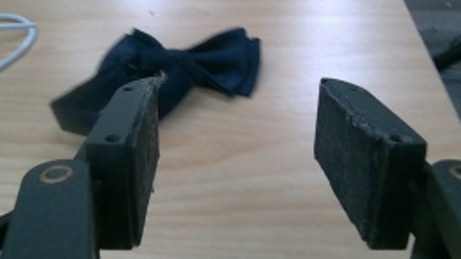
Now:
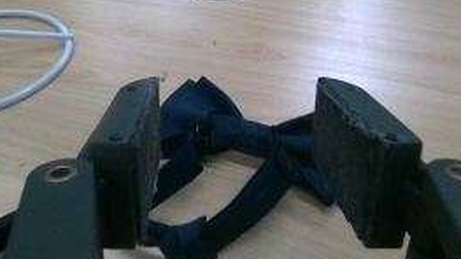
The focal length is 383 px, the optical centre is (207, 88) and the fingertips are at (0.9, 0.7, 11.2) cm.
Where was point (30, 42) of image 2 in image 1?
out of view
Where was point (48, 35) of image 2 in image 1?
[13, 26]
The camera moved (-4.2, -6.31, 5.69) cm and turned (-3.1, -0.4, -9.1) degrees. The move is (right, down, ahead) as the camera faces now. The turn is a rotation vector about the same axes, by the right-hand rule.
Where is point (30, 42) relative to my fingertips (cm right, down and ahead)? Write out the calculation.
In image 1: out of view, so can't triangulate
Estimated depth: about 29.9 cm
Right of the camera = (x - centre x) * depth / focal length = (30 - 207) * 29.9 / 383 = -13.8 cm
Down from the camera = (y - centre y) * depth / focal length = (42 - 88) * 29.9 / 383 = -3.6 cm
Offset = (right, down, depth) - fingertips = (-13.8, -3.6, 29.9) - (0.9, 0.7, 11.2) = (-14.7, -4.3, 18.7) cm
Between the fingers? no
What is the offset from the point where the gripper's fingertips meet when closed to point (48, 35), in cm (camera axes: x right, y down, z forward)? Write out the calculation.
In image 1: (13, 26)
Lens distortion: small
Corrected for the turn = (13, 26) rotated by (3.1, 0.4, 9.1) degrees = (28, -25)
Parallax in y = -25 - 35 = -60 px
Pixels from centre = -25 - 88 = -113 px
Depth = (focal length * move down - pixels from centre * move ahead) / parallax = (383 * (-6.31) - (-113) * 5.69) / (-60) = (-2416.73 - (-642.97)) / (-60) = -1773.76 / (-60) = 29.6 cm
Right of the camera: about -12.5 cm
Down from the camera: about -4.1 cm
Offset = (right, down, depth) - fingertips = (-12.5, -4.1, 29.6) - (0.9, 0.7, 11.2) = (-13.4, -4.8, 18.4) cm
Between the fingers? no
